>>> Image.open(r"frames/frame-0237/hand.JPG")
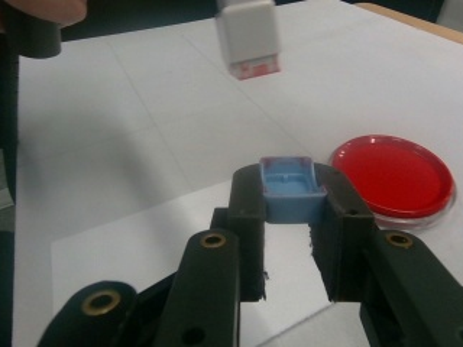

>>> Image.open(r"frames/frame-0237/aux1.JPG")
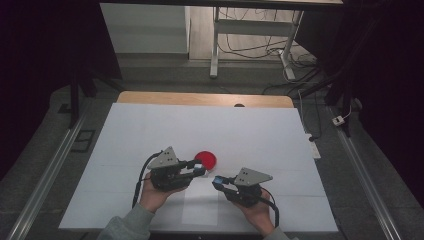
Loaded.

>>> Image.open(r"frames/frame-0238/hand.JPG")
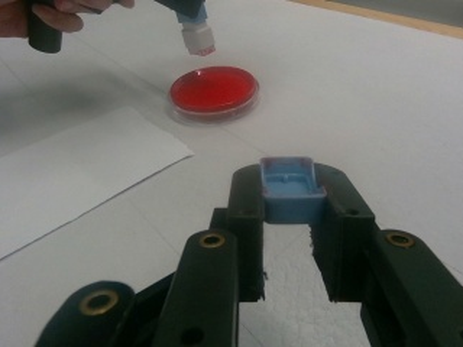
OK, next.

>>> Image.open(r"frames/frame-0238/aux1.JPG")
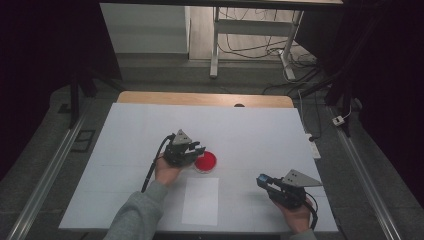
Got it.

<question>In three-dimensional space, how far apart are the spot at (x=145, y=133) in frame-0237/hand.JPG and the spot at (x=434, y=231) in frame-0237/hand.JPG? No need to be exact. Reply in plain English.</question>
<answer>The distance from the spot at (x=145, y=133) in frame-0237/hand.JPG to the spot at (x=434, y=231) in frame-0237/hand.JPG is 22 centimetres.</answer>
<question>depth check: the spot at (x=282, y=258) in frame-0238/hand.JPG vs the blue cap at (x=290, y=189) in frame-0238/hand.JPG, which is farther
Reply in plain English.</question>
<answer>Checking the spot at (x=282, y=258) in frame-0238/hand.JPG against the blue cap at (x=290, y=189) in frame-0238/hand.JPG, the farther from the camera turns out to be the spot at (x=282, y=258) in frame-0238/hand.JPG.</answer>
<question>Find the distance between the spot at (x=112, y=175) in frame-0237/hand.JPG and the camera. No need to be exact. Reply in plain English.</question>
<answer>The spot at (x=112, y=175) in frame-0237/hand.JPG is at a depth of 23 centimetres.</answer>
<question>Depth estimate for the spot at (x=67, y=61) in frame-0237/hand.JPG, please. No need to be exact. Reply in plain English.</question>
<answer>The depth of the spot at (x=67, y=61) in frame-0237/hand.JPG is 39 centimetres.</answer>
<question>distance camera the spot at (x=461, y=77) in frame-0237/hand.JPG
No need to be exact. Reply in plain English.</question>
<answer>Judging by eye, the spot at (x=461, y=77) in frame-0237/hand.JPG is 31 centimetres from the camera.</answer>
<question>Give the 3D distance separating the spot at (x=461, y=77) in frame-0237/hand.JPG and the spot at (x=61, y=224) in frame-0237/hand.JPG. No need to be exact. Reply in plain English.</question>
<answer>A string stretched from the spot at (x=461, y=77) in frame-0237/hand.JPG to the spot at (x=61, y=224) in frame-0237/hand.JPG would measure 38 centimetres.</answer>
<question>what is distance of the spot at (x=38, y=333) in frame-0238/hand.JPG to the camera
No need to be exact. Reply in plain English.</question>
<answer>The spot at (x=38, y=333) in frame-0238/hand.JPG is at a depth of 15 centimetres.</answer>
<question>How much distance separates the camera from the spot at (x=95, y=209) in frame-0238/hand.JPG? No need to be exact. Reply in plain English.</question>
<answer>Judging by eye, the spot at (x=95, y=209) in frame-0238/hand.JPG is 21 centimetres from the camera.</answer>
